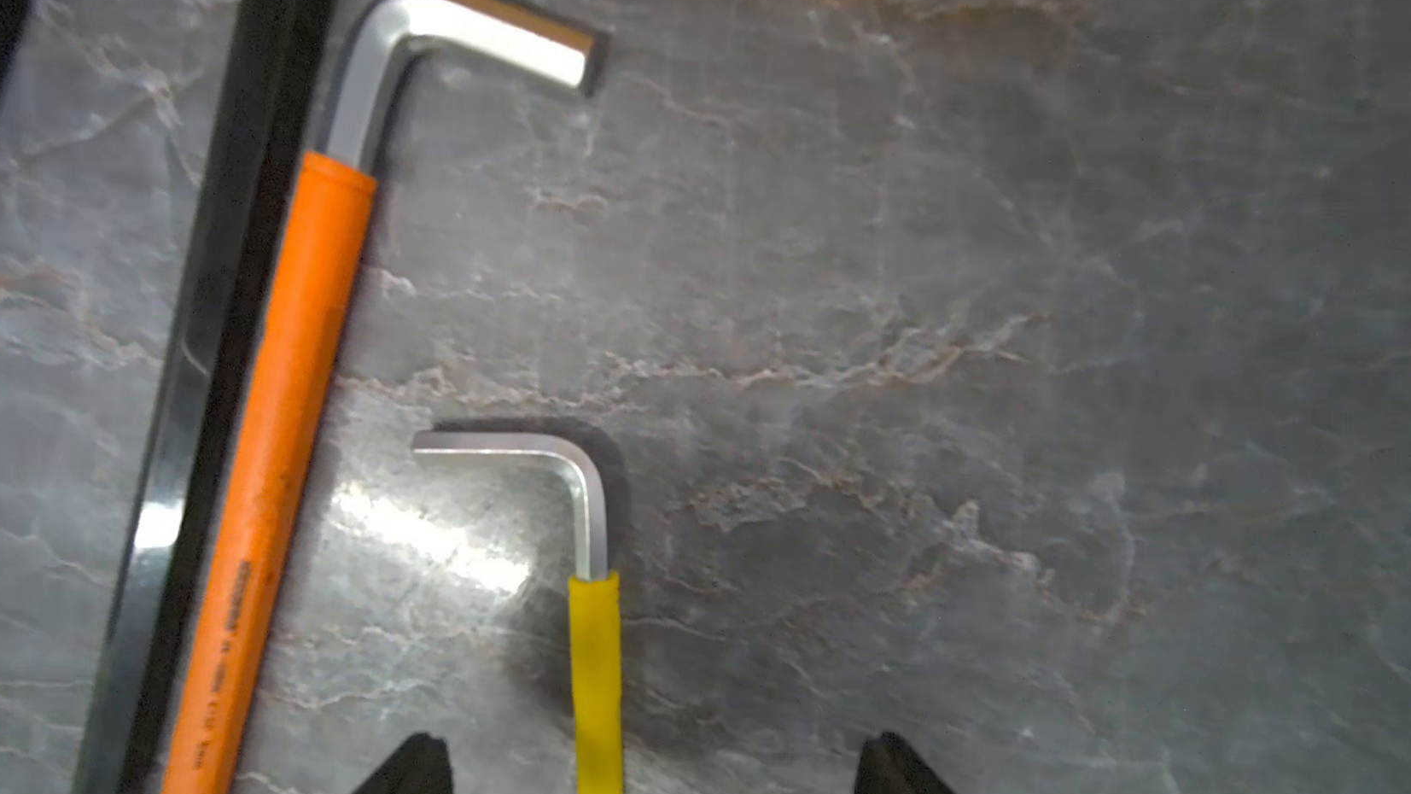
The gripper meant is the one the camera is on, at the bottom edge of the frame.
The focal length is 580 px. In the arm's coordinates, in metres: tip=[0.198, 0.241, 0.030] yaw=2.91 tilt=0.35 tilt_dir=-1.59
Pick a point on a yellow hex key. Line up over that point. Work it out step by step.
Yellow hex key: pixel (597, 699)
Where the gripper would land: (655, 709)
Offset right in the image ≈ -0.010 m
Offset up in the image ≈ 0.005 m
Image right, in the arm's axes = (cos(yaw), sin(yaw)) = (cos(2.91), sin(2.91)) = (-0.973, 0.230)
Image up, in the arm's axes = (-sin(yaw), cos(yaw)) = (-0.230, -0.973)
Move = offset right · image right + offset up · image up = -0.010 · (-0.973, 0.230) + 0.005 · (-0.230, -0.973) = (0.009, -0.007) m
Goal = tip + move = (0.198, 0.241) + (0.009, -0.007) = (0.207, 0.234) m
Distance to move = √(0.009² + (-0.007)²) = 0.011 m
Lined up before the move (within 0.02 m)? 0.011 < 0.02, so yes
